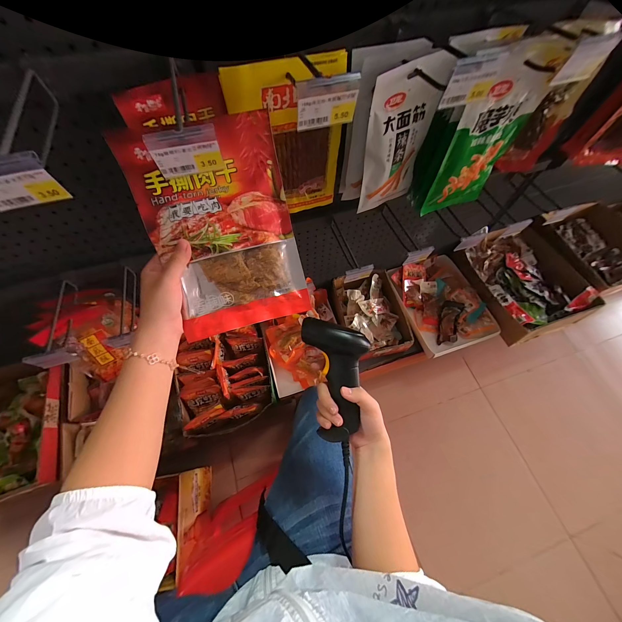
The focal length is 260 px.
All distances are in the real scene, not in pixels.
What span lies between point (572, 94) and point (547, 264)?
27.18 inches

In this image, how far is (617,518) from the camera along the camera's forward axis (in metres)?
0.960

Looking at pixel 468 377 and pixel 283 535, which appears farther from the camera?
pixel 468 377

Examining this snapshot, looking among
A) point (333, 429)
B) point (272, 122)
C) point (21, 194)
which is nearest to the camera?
point (21, 194)

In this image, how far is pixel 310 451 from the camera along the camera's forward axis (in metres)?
0.494

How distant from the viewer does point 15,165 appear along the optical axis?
216 mm

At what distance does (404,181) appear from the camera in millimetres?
527

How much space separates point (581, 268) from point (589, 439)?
718 mm

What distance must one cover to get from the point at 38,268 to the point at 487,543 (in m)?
1.549

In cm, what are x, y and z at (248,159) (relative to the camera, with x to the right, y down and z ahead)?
(-7.3, -17.5, 30.2)

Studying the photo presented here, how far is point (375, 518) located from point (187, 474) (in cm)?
58.8

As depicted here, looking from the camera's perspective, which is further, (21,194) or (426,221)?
(426,221)

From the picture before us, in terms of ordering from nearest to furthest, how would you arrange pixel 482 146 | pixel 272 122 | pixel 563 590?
1. pixel 272 122
2. pixel 482 146
3. pixel 563 590

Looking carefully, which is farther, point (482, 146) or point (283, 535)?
point (482, 146)

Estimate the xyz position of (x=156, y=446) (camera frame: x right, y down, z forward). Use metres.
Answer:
(-0.168, 0.147, 0.283)

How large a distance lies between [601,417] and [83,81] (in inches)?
69.73

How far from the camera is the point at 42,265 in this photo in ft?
1.740

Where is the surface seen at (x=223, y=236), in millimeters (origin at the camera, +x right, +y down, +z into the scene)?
(-101, -86, 304)

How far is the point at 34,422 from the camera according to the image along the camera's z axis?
745 mm

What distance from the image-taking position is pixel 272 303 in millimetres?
335

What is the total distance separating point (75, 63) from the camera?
12.08 inches

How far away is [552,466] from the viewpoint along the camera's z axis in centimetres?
109.2

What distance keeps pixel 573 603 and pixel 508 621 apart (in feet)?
3.633
